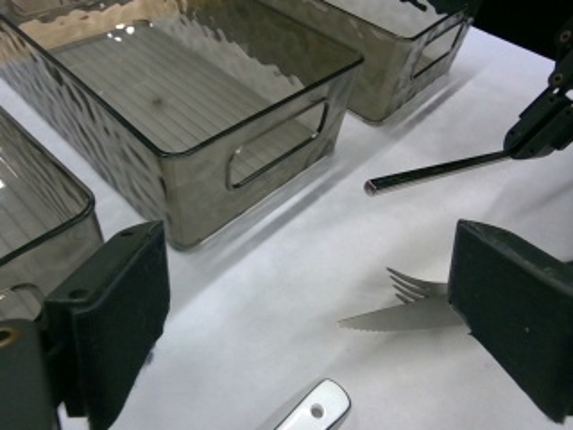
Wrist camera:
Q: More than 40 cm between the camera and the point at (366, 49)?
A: no
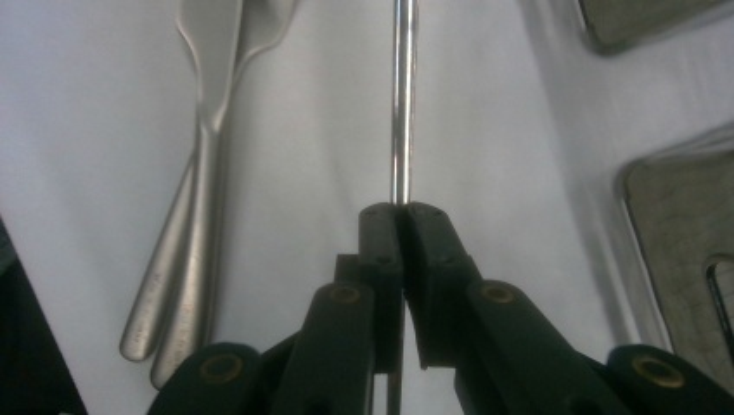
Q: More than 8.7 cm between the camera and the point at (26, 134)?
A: yes
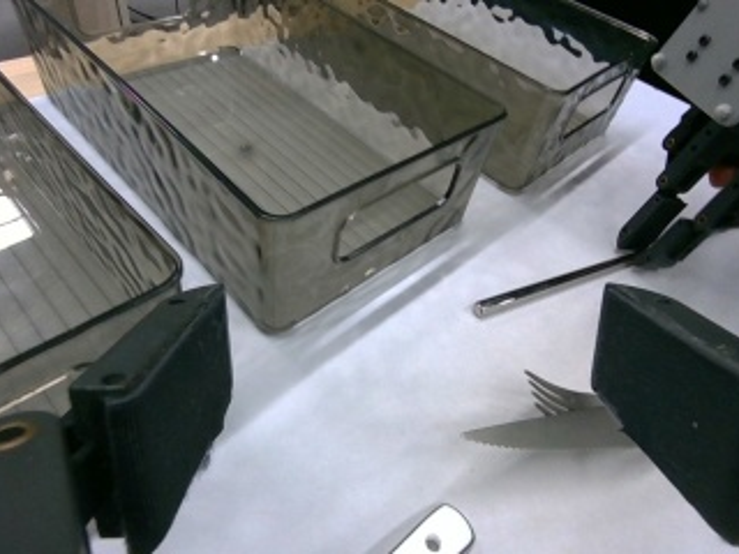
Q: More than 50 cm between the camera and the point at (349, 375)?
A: no
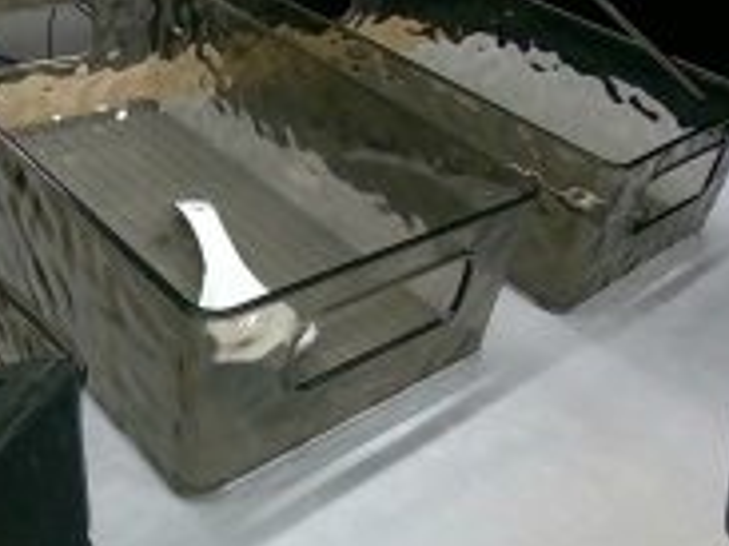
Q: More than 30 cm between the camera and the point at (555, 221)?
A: yes
